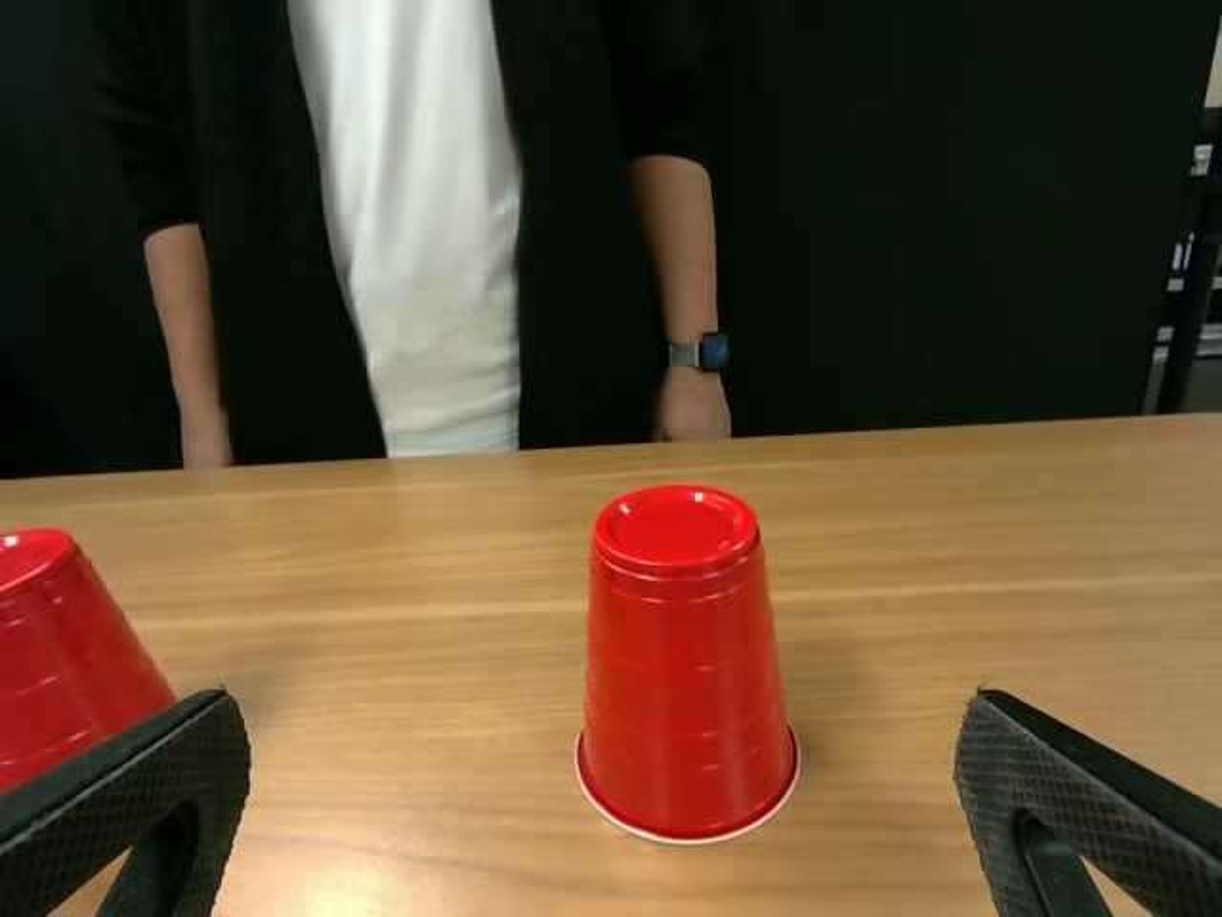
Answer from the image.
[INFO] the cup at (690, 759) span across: 7.3 centimetres
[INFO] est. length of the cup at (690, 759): 13.8 centimetres
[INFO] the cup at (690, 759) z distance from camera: 27.2 centimetres
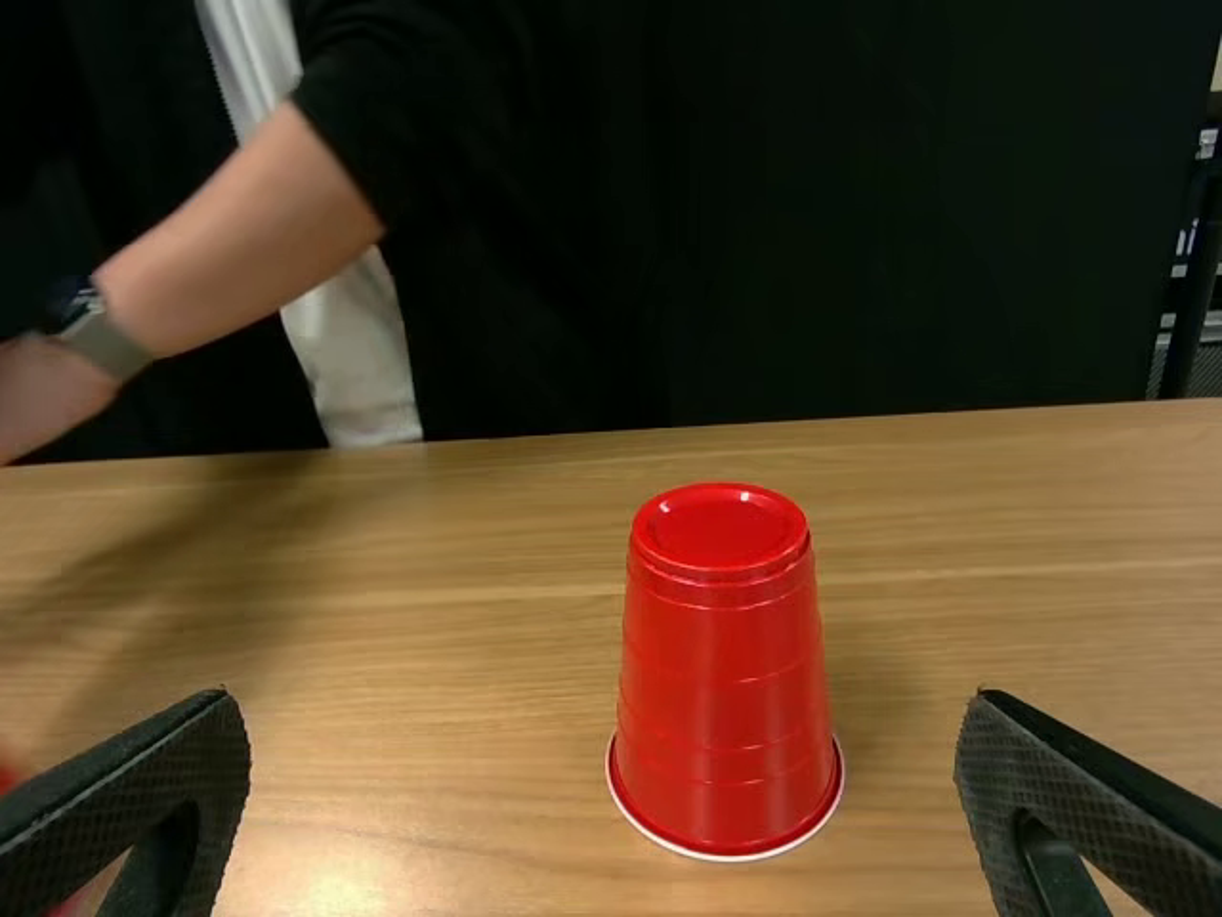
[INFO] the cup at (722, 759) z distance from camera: 25.8 centimetres
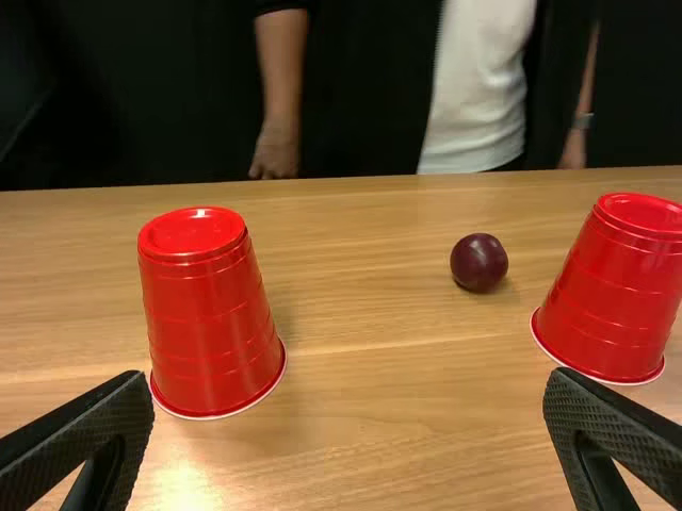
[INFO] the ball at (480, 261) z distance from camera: 36.3 centimetres
